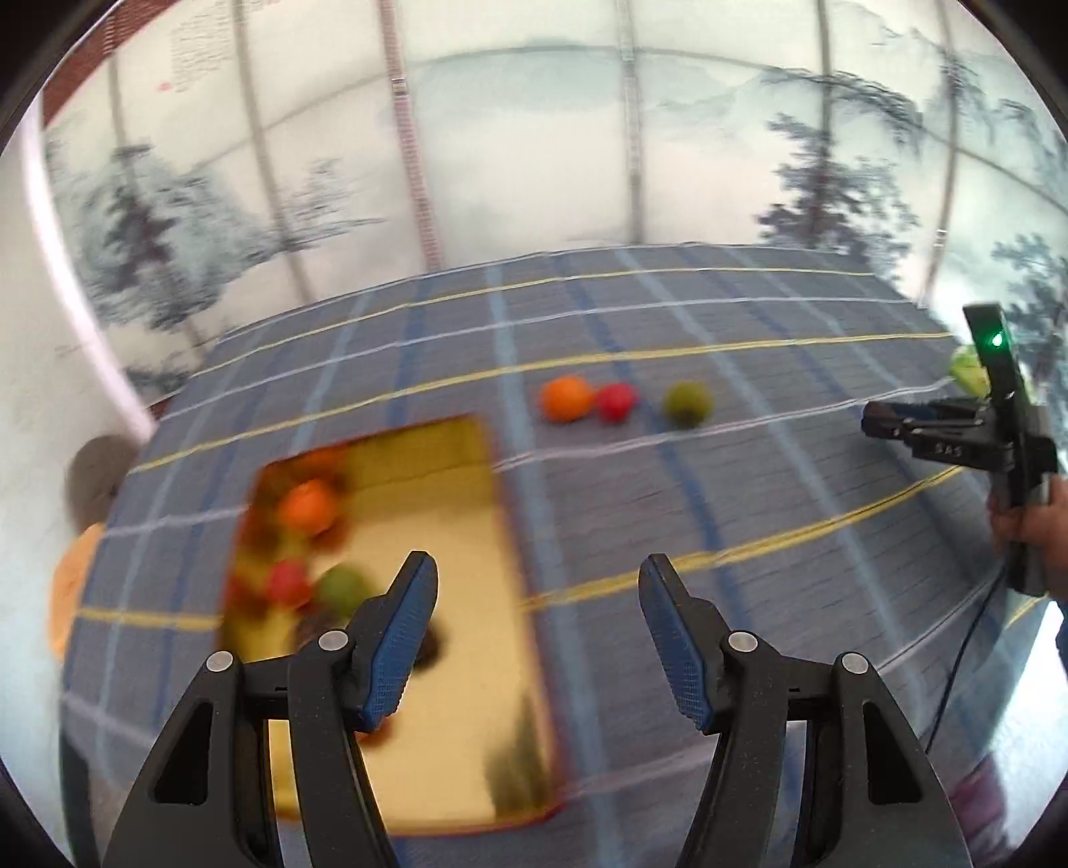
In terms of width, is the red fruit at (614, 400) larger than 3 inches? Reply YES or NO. NO
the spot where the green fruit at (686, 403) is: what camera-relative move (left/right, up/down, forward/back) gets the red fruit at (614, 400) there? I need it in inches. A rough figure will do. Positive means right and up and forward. [2, 0, -1]
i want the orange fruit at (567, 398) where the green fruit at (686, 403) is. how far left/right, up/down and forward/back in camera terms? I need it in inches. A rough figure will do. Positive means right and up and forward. [4, 0, -1]
